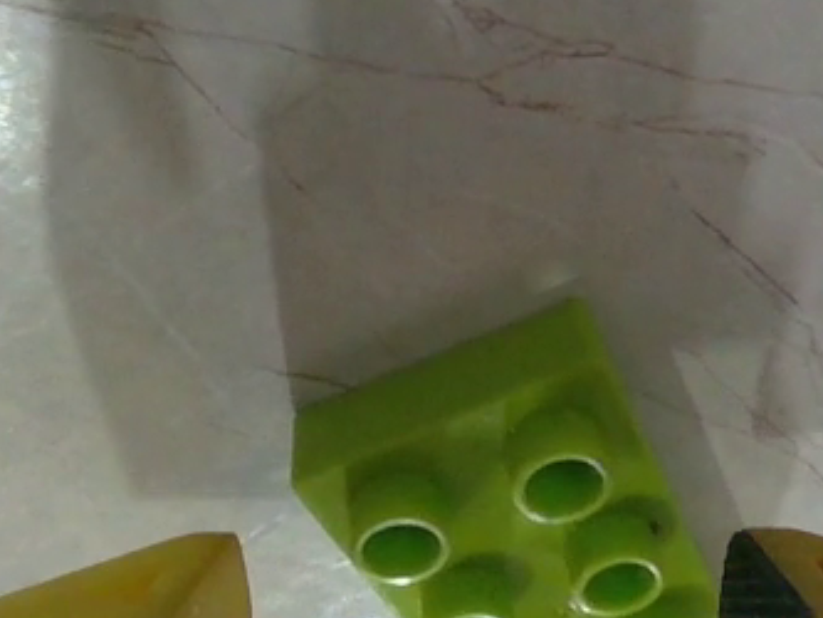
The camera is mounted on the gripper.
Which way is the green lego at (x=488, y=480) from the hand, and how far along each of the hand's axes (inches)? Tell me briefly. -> Should be 0.0in left, 0.4in up and 0.1in forward.
